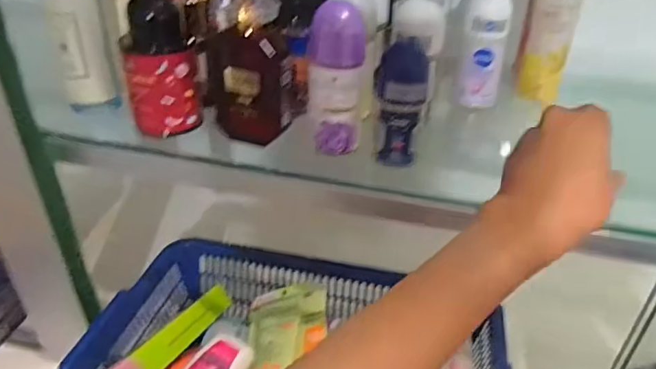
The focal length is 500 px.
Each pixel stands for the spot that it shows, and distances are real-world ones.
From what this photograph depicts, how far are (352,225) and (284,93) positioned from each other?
1.431 ft

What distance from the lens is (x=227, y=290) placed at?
54.9 cm

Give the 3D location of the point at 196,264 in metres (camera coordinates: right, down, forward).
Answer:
(-0.136, 0.083, 0.535)

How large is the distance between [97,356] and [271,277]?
8.12 inches

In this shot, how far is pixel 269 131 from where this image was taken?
0.370 metres

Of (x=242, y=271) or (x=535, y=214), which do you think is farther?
(x=242, y=271)

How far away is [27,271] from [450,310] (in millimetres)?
398

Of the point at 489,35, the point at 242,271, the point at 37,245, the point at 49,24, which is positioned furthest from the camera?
the point at 242,271

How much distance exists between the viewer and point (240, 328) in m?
0.514

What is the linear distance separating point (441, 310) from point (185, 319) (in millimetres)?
301

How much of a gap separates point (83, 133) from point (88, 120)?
1.5cm

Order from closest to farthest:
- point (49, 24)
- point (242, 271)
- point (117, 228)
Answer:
point (49, 24)
point (242, 271)
point (117, 228)

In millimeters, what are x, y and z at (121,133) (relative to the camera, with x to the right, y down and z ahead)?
(-180, -45, 452)

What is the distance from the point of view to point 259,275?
57.5cm

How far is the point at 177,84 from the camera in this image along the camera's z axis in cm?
37.1

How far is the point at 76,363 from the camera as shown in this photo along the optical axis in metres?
0.402

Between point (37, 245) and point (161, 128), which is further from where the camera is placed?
point (37, 245)

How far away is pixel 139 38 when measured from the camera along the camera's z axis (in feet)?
1.177

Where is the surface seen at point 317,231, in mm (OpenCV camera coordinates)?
(-16, 71, 757)

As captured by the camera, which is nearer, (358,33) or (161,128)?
(358,33)

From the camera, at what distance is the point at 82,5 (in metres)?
0.375

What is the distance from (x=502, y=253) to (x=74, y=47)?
1.099 ft

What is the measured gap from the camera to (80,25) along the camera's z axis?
1.238 ft
